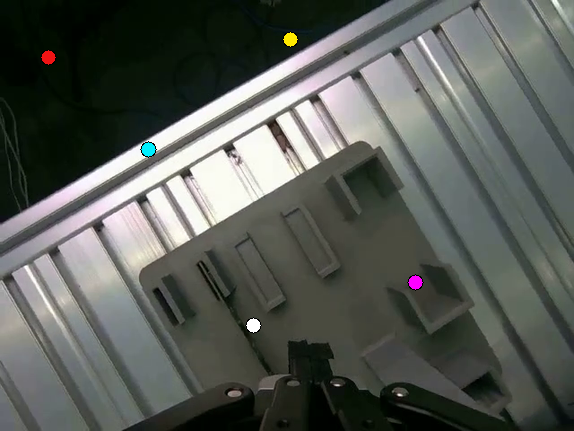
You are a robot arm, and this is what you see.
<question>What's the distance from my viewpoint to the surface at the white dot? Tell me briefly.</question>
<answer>Roughly 271 mm.</answer>
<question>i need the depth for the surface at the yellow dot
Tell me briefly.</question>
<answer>Estimated at 1121 mm.</answer>
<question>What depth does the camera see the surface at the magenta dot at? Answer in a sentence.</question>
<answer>It's 275 mm away.</answer>
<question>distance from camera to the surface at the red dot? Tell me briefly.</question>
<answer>1098 mm, roughly.</answer>
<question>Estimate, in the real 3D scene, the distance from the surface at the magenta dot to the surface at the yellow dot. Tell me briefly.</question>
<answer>Around 1055 mm.</answer>
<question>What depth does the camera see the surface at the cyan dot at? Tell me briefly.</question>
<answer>Approximately 279 mm.</answer>
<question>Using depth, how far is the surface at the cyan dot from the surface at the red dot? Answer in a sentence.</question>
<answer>They're about 1129 mm apart.</answer>
